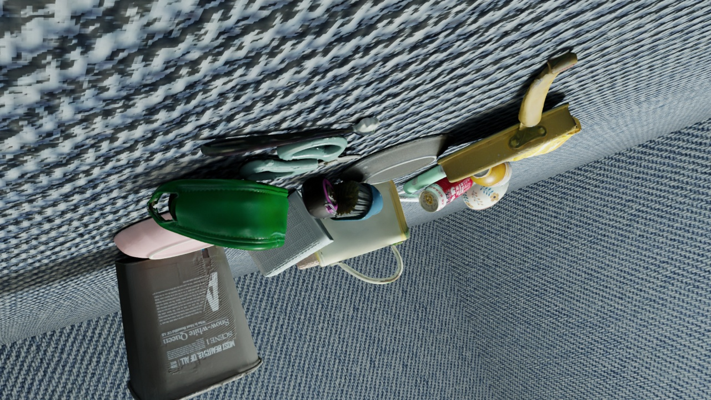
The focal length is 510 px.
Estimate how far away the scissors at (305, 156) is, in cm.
56.5
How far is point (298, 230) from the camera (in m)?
0.73
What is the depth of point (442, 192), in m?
1.03
